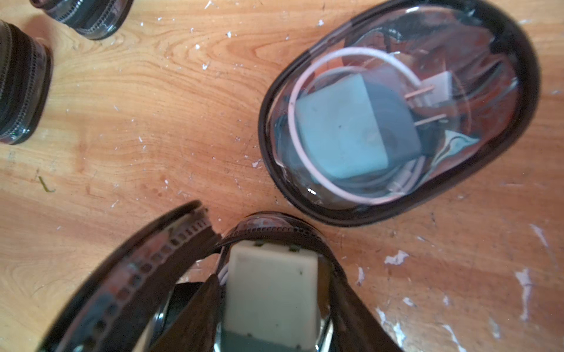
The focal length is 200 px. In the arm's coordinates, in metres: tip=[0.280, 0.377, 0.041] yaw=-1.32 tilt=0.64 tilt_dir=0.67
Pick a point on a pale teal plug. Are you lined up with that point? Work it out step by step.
Pale teal plug: pixel (271, 290)
Where the gripper would land if lowered straight down: (277, 284)
Gap right in the picture ≈ 0.002 m
Gap up in the picture ≈ 0.004 m
Picture right, in the arm's axes = (cos(yaw), sin(yaw)) = (cos(-1.32), sin(-1.32)) = (0.248, -0.969)
Picture up, in the arm's axes = (-sin(yaw), cos(yaw)) = (0.969, 0.248)
Move = gap right * picture right + gap up * picture up = 0.002 * (0.248, -0.969) + 0.004 * (0.969, 0.248) = (0.004, -0.001) m
New position = tip + move = (0.280, 0.377) + (0.004, -0.001) = (0.284, 0.376) m
Distance to move = sqrt(0.004^2 + (-0.001)^2) = 0.004 m
Lined up (within 0.02 m)? 0.004 < 0.02, so yes
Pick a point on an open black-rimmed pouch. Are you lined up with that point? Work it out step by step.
Open black-rimmed pouch: pixel (152, 267)
Where the gripper would land if lowered straight down: (277, 284)
Gap right in the picture ≈ -0.027 m
Gap up in the picture ≈ 0.018 m
Picture right, in the arm's axes = (cos(yaw), sin(yaw)) = (cos(-1.32), sin(-1.32)) = (0.248, -0.969)
Picture up, in the arm's axes = (-sin(yaw), cos(yaw)) = (0.969, 0.248)
Move = gap right * picture right + gap up * picture up = -0.027 * (0.248, -0.969) + 0.018 * (0.969, 0.248) = (0.011, 0.031) m
New position = tip + move = (0.280, 0.377) + (0.011, 0.031) = (0.291, 0.408) m
Distance to move = sqrt(0.011^2 + 0.031^2) = 0.033 m
Lined up (within 0.02 m)? 0.033 >= 0.02, so no
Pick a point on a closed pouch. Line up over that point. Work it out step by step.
Closed pouch: pixel (397, 107)
Where the gripper would land if lowered straight down: (277, 284)
Gap right in the picture ≈ 0.053 m
Gap up in the picture ≈ 0.073 m
Picture right, in the arm's axes = (cos(yaw), sin(yaw)) = (cos(-1.32), sin(-1.32)) = (0.248, -0.969)
Picture up, in the arm's axes = (-sin(yaw), cos(yaw)) = (0.969, 0.248)
Move = gap right * picture right + gap up * picture up = 0.053 * (0.248, -0.969) + 0.073 * (0.969, 0.248) = (0.084, -0.033) m
New position = tip + move = (0.280, 0.377) + (0.084, -0.033) = (0.364, 0.344) m
Distance to move = sqrt(0.084^2 + (-0.033)^2) = 0.090 m
Lined up before the move (within 0.02 m)? 0.090 >= 0.02, so no
